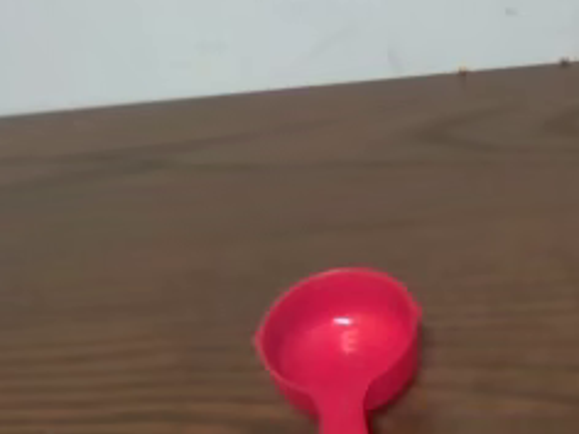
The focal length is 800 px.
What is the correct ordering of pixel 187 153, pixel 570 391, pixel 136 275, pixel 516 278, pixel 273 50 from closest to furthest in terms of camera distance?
pixel 570 391, pixel 516 278, pixel 136 275, pixel 187 153, pixel 273 50

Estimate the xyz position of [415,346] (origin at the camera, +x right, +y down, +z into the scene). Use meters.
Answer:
(0.051, 0.053, 0.319)

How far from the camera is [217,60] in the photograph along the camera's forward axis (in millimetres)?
618

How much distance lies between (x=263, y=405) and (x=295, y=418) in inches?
0.68

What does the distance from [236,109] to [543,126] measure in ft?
0.75

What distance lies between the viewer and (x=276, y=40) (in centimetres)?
60.1

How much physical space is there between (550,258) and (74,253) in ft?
0.86

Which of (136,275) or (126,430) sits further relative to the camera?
(136,275)

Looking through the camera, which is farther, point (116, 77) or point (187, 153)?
point (116, 77)

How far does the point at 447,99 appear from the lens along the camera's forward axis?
0.55 meters

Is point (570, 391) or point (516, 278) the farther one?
point (516, 278)

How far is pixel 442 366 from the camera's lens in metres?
0.33

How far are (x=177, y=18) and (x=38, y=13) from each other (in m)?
0.10

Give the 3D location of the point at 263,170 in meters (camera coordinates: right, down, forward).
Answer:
(-0.013, -0.029, 0.514)

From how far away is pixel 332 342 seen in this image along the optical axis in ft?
1.13

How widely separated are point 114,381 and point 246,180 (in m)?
0.17

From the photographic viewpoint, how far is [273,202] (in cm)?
47.9

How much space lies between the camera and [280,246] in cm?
43.9

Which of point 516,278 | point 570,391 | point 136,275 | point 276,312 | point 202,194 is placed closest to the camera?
point 570,391

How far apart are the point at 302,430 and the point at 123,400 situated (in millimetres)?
84

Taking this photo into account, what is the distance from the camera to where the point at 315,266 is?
1.364ft

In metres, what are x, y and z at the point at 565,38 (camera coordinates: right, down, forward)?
(0.201, -0.132, 0.557)

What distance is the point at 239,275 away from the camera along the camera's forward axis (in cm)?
42.2
